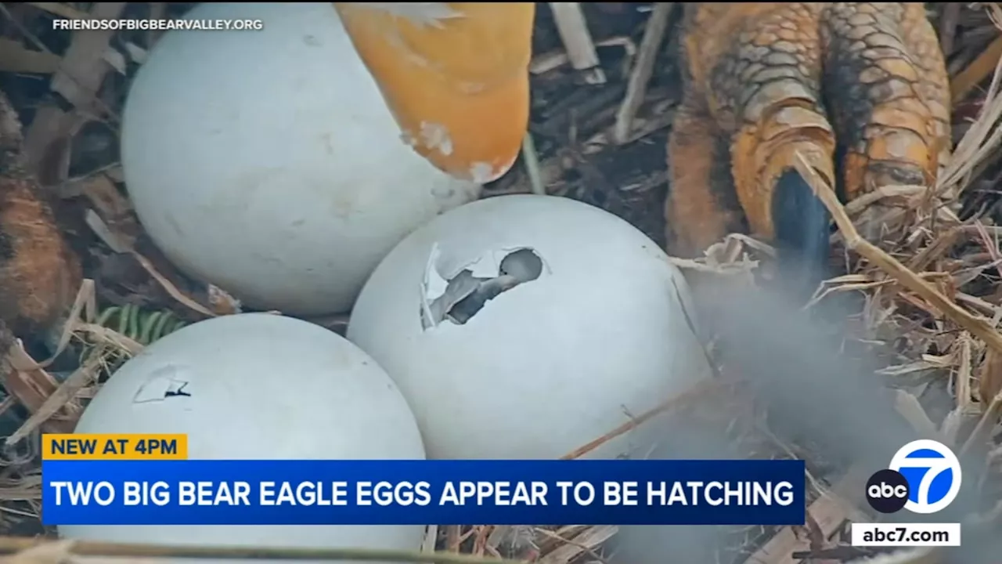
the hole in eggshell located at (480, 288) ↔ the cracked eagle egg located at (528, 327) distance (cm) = 1.0
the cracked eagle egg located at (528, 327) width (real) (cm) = 5.7
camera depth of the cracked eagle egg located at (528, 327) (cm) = 28.1
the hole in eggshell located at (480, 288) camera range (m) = 0.284
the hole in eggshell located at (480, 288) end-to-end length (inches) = 0.9
